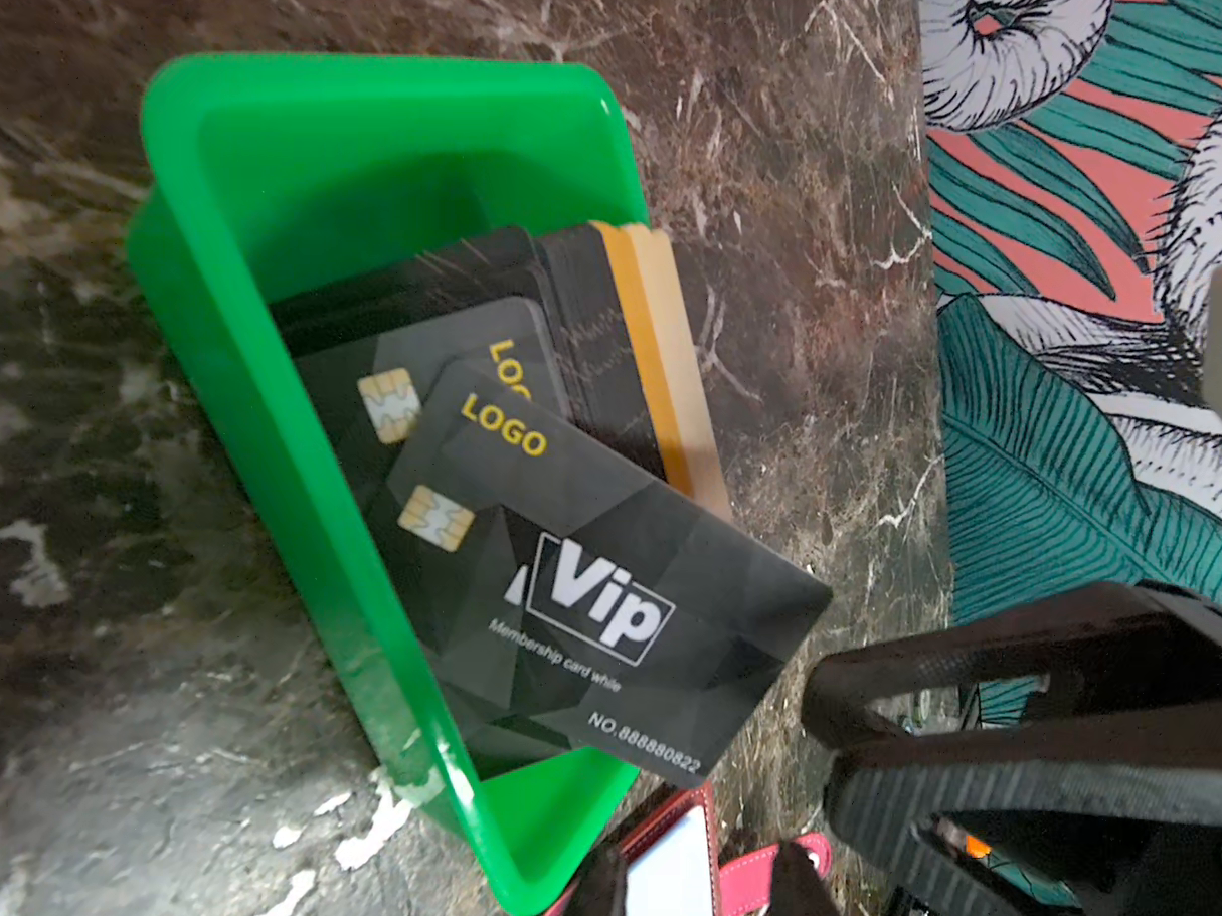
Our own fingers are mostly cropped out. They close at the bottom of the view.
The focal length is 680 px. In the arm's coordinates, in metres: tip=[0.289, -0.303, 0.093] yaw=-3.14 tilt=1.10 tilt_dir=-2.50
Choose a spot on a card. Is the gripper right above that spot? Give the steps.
Card: at (607, 620)
Going straight down, the gripper lands at: (492, 829)
Error right in the picture ~ 0.023 m
Error up in the picture ~ 0.031 m
Picture right, in the arm's axes = (cos(yaw), sin(yaw)) = (cos(-3.14), sin(-3.14)) = (-1.000, -0.002)
Picture up, in the arm's axes = (-sin(yaw), cos(yaw)) = (0.002, -1.000)
Move = error right * picture right + error up * picture up = 0.023 * (-1.000, -0.002) + 0.031 * (0.002, -1.000) = (-0.023, -0.031) m
Goal = tip + move = (0.289, -0.303) + (-0.023, -0.031) = (0.266, -0.334) m
Distance to move = sqrt((-0.023)**2 + (-0.031)**2) = 0.039 m
Lined up (within 0.02 m)? 0.039 >= 0.02, so no
